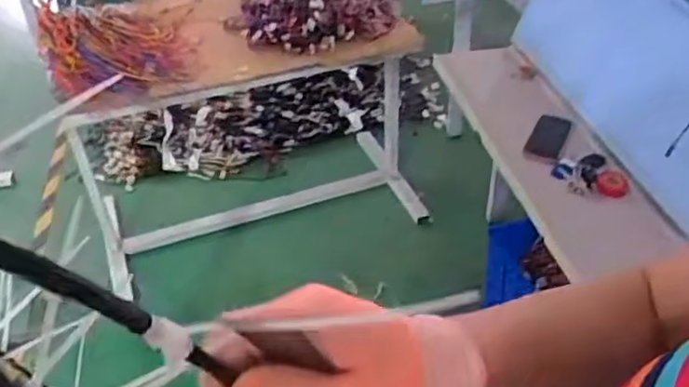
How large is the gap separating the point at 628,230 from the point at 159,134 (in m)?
1.594

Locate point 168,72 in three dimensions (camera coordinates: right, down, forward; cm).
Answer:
(-39.9, -27.5, 155.4)

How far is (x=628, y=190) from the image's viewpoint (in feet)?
4.025

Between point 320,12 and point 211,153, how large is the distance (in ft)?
2.609

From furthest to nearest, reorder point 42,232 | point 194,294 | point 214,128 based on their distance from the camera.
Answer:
point 214,128 → point 42,232 → point 194,294

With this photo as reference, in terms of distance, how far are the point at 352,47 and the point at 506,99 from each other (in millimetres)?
378

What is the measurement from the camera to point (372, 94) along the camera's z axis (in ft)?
7.734

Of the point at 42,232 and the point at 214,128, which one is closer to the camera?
the point at 42,232

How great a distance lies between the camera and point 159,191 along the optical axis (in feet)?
7.078

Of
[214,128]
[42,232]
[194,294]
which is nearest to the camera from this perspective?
[194,294]

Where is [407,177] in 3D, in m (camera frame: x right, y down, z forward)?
(0.197, -0.051, 2.149)

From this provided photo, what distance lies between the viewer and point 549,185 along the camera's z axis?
1.262 meters

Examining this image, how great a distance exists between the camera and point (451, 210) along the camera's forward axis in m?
2.055

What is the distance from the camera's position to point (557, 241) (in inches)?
48.92

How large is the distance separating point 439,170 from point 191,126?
0.861 m

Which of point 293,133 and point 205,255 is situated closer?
point 205,255

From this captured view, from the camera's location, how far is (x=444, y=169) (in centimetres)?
215.8

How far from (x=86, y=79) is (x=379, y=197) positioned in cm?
93.5

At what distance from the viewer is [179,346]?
242 millimetres

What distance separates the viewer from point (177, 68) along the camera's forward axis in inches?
61.27

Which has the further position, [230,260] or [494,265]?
[230,260]

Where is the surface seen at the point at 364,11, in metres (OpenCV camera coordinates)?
(0.049, -0.446, 1.683)

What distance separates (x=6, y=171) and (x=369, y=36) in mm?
1314
